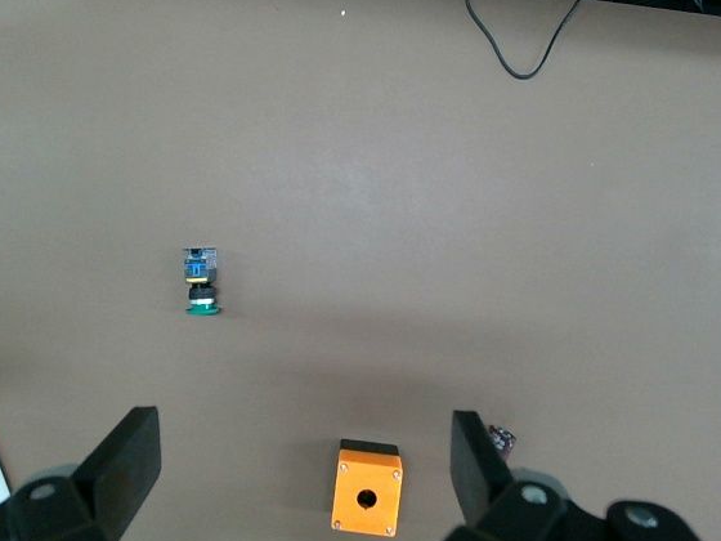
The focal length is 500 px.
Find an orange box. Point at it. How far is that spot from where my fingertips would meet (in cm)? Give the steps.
Where the fingertips would meet: pixel (310, 423), depth ≈ 16.4 cm
Orange box: pixel (370, 468), depth ≈ 54.8 cm
Ahead = object depth - fingertip depth = 54.8 - 16.4 = 38.4 cm
Right of the fingertips ≈ 4.1 cm
Down from the fingertips ≈ 19.1 cm
Total distance = sqrt(ahead^2 + right^2 + down^2) = sqrt(38.4^2 + 4.1^2 + 19.1^2) = 43.1 cm
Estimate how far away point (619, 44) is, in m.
0.594
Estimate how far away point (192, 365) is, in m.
0.615
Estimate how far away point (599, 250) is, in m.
0.598
